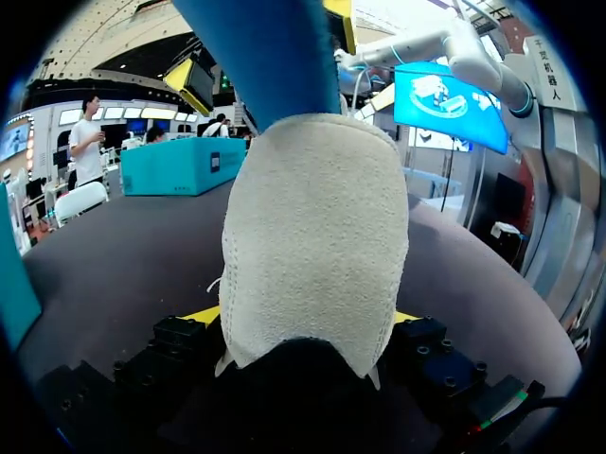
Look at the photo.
How far does the camera sit from the spot at pixel [286, 204]?
A. 6.2 cm
B. 3.8 cm
C. 16.5 cm
D. 10.1 cm
Answer:
A
How far does the camera sit from the spot at pixel [158, 99]?
A. 216.4 cm
B. 309.4 cm
C. 442.5 cm
D. 632.7 cm
Answer:
C
How far does the camera sit from the spot at pixel [328, 203]?
A. 6.1 cm
B. 11.3 cm
C. 3.3 cm
D. 1.8 cm
Answer:
A
How far does the camera sit from the spot at pixel [330, 290]?
A. 9.4 cm
B. 6.0 cm
Answer:
B
How far does the camera sit from the spot at pixel [213, 189]?
A. 73.3 cm
B. 31.9 cm
C. 48.4 cm
Answer:
C
How far does the camera sit from the spot at pixel [332, 159]?
A. 12.7 cm
B. 6.1 cm
Answer:
B
Find the distance between the spot at pixel [328, 203] and the spot at pixel [213, 189].
A. 49.6 cm
B. 24.7 cm
Answer:
A
How far does the camera sit from the spot at pixel [372, 248]?
A. 3.4 cm
B. 6.1 cm
C. 11.0 cm
D. 19.8 cm
Answer:
B
